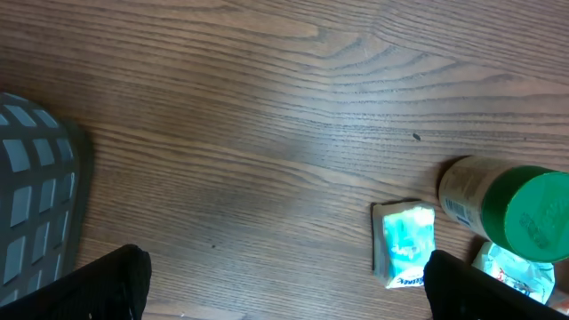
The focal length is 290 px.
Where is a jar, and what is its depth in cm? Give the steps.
Pixel: (502, 196)
Endpoints: (499, 244), (516, 161)
Apparent size = sqrt((516 - 499)^2 + (244 - 161)^2) = 85 px
True size: about 6.3 cm
Distance from the camera = focal length * true size / apparent size = 290 * 6.3 / 85 = 21.5 cm
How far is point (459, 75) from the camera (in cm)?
26.3
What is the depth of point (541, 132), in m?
0.274
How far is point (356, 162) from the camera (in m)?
0.272
